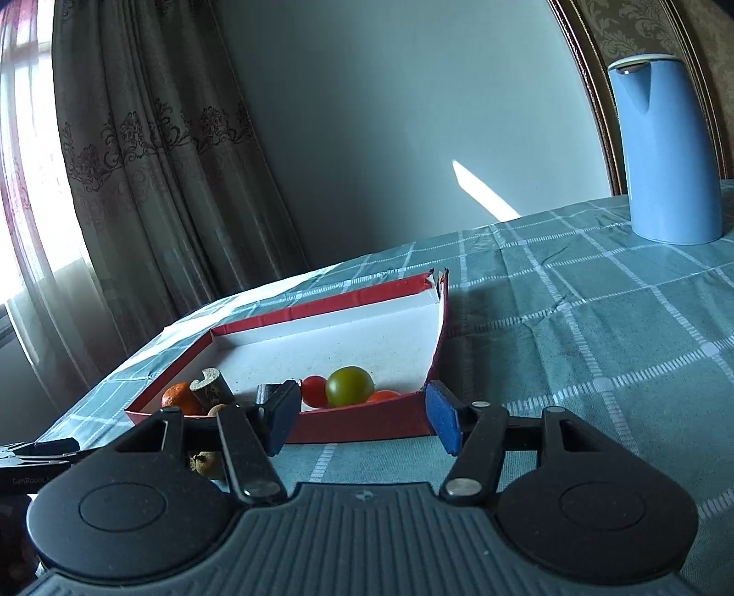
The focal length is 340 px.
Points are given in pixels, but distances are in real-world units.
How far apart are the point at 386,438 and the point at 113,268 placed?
1032mm

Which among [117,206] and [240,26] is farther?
[240,26]

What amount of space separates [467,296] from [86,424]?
55.5cm

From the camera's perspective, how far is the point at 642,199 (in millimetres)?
305

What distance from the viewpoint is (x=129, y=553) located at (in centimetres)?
3.3

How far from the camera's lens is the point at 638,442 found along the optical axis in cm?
12.1

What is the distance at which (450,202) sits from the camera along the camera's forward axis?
1.075 metres

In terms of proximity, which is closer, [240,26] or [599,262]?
[599,262]

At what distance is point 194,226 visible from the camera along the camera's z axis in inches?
42.10

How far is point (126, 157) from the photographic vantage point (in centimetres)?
81.9

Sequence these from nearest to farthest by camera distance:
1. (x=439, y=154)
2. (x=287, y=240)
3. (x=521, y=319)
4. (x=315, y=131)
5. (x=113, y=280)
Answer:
(x=521, y=319) < (x=113, y=280) < (x=439, y=154) < (x=315, y=131) < (x=287, y=240)

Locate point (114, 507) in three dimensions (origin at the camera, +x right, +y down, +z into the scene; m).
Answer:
(-0.044, 0.036, 0.041)

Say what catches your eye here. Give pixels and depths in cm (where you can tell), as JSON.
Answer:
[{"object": "green tomato", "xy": [350, 386], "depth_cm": 22.8}, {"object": "red tomato", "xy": [314, 391], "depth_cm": 25.1}, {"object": "tall blue jug", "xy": [665, 151]}]

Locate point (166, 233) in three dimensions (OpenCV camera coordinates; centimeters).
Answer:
(-60.9, -22.3, 92.3)

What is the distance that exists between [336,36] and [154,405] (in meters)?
1.262

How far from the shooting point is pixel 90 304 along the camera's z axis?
79.7 cm

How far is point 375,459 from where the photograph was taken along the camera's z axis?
0.192m

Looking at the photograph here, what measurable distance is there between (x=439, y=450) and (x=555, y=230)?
40.9 cm
